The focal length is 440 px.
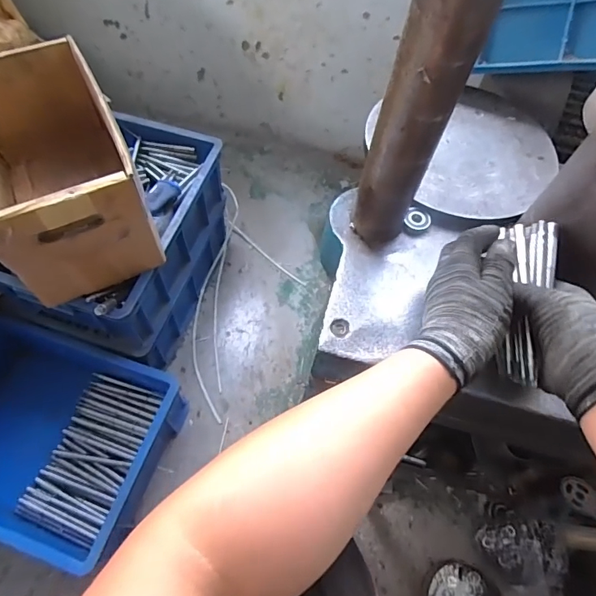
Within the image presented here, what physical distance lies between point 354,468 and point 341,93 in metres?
0.966

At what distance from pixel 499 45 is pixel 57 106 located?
687mm

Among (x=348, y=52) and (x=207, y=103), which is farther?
(x=207, y=103)

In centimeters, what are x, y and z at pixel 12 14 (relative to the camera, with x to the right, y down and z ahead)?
(-57.8, -57.5, 84.3)

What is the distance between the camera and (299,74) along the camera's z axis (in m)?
1.023

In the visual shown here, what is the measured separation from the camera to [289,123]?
115.9 centimetres

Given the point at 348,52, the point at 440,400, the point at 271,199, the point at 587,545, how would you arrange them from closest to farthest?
the point at 440,400, the point at 587,545, the point at 348,52, the point at 271,199

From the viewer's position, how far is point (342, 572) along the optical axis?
35.8 cm

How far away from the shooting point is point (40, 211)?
487mm

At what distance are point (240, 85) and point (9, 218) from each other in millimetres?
779

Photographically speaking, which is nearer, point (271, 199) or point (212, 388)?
point (212, 388)

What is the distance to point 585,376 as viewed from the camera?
0.363 m

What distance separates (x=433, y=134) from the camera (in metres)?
0.405

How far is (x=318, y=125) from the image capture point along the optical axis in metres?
1.158

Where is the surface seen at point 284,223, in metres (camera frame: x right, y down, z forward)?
(-0.035, -0.189, 1.081)

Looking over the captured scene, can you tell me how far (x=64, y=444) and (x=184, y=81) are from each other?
2.968 ft

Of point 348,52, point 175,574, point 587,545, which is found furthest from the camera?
point 348,52

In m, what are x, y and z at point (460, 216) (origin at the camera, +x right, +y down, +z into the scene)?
(0.203, -0.104, 0.545)

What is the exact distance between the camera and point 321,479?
289 millimetres

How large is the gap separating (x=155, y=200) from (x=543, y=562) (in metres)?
0.859

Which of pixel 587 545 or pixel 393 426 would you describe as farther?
pixel 587 545

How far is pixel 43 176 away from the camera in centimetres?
73.1

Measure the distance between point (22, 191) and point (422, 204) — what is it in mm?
640
